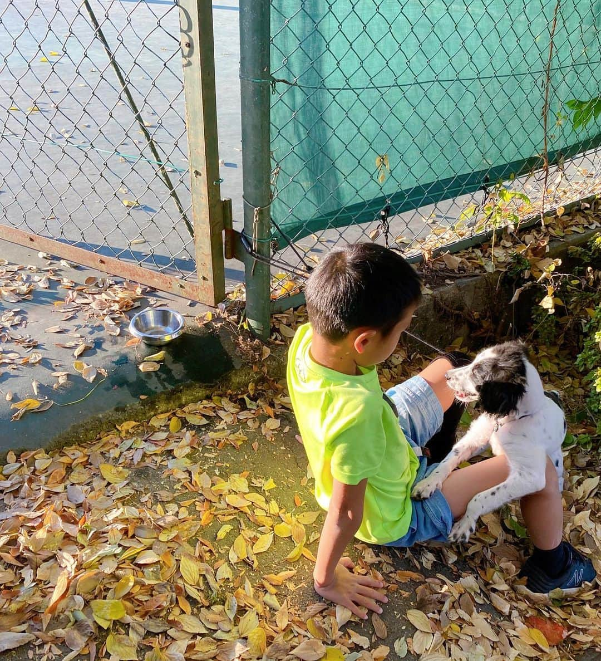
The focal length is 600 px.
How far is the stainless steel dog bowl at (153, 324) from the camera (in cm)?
318.8
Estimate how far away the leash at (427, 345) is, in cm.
295.7
